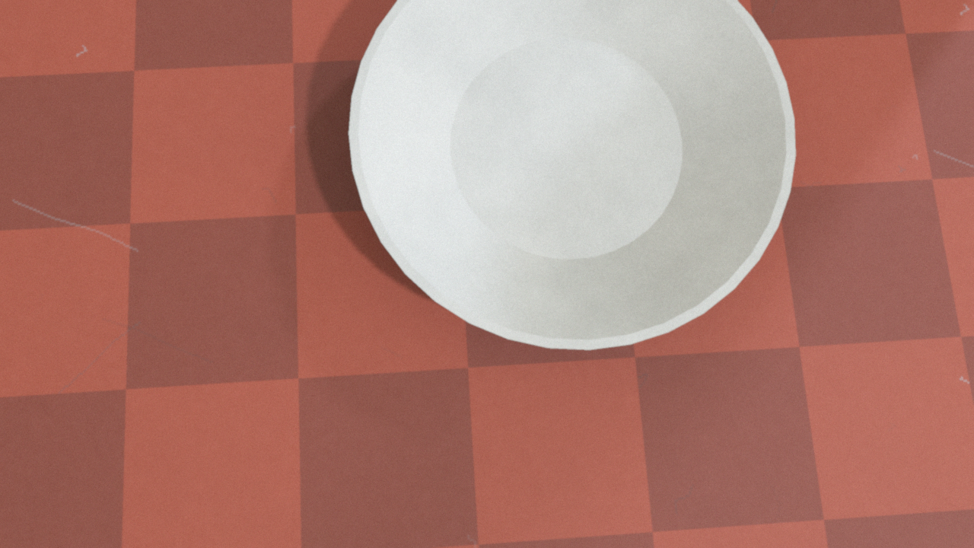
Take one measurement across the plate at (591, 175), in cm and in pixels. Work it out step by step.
Real span ~ 13.9 cm
Opposite edges: (354, 175), (792, 175)
Span in the image = 792 - 354 = 438 px
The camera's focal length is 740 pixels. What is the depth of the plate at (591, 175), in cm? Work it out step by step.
Distance = focal length * real span / span in the image = 740 * 13.9 / 438 = 23.5 cm
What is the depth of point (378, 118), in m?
0.241
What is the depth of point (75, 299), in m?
0.246
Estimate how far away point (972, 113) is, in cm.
26.6
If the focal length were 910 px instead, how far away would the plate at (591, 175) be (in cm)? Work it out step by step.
Distance = focal length * real span / span in the image = 910 * 13.9 / 438 = 28.9 cm
